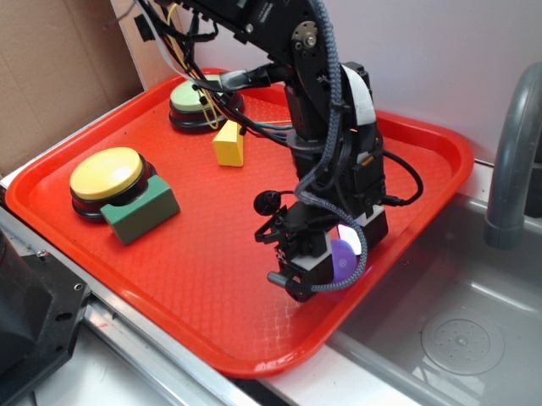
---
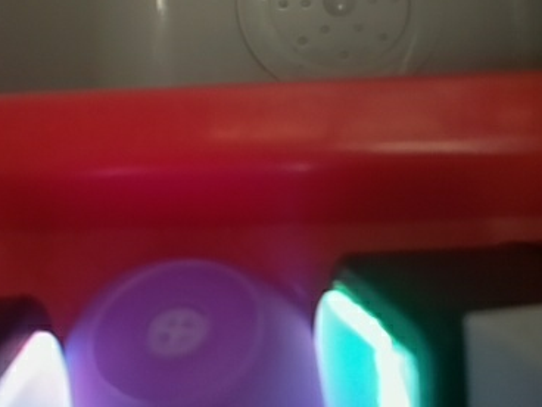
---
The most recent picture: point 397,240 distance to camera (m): 0.07
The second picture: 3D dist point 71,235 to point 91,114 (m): 0.02
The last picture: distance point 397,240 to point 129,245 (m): 0.04
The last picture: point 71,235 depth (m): 0.07
